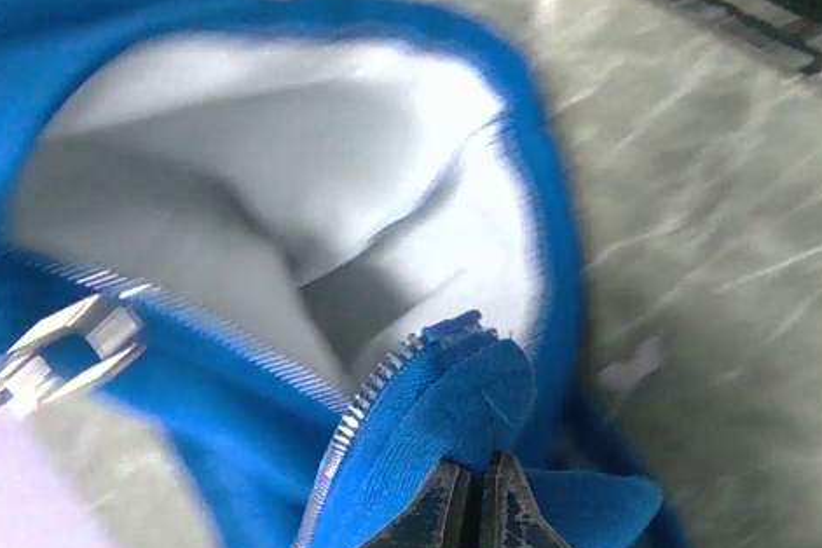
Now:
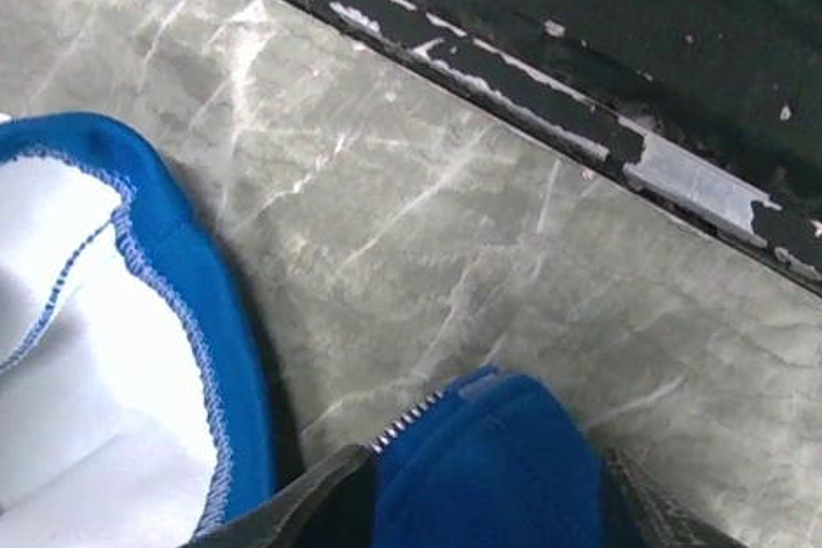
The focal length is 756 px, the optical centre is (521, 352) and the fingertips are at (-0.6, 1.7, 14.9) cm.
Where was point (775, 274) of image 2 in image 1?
out of view
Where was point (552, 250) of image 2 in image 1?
[759, 139]
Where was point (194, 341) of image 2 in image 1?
[535, 204]
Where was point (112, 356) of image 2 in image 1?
[467, 215]
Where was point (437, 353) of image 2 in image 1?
[677, 213]
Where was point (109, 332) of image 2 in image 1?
[470, 199]
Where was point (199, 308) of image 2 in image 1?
[541, 180]
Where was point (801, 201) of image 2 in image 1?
out of view
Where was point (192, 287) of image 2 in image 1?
[539, 165]
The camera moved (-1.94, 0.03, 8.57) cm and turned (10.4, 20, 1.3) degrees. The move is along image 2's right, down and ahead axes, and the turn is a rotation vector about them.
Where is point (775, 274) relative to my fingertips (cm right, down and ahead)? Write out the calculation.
In image 1: out of view, so can't triangulate
Depth ≈ 16.0 cm
Right of the camera = (x - centre x) · depth / focal length = (775 - 521) · 16.0 / 756 = 5.4 cm
Down from the camera = (y - centre y) · depth / focal length = (274 - 352) · 16.0 / 756 = -1.7 cm
From the fingertips = (right, down, depth) - fingertips = (5.4, -1.7, 16.0) - (-0.6, 1.7, 14.9) = (6.0, -3.4, 1.1) cm
Between the fingers? no
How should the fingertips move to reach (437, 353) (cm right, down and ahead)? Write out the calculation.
In image 1: (677, 213)
Lens distortion: small, but the parallax is too slight for a reliable depth
Depth ≈ 18.8 cm
Right of the camera = (x - centre x) · depth / focal length = (437 - 521) · 18.8 / 756 = -2.1 cm
Down from the camera = (y - centre y) · depth / focal length = (353 - 352) · 18.8 / 756 = 0.0 cm
From the fingertips = (right, down, depth) - fingertips = (-2.1, 0.0, 18.8) - (-0.6, 1.7, 14.9) = (-1.5, -1.7, 3.9) cm
Between the fingers? no
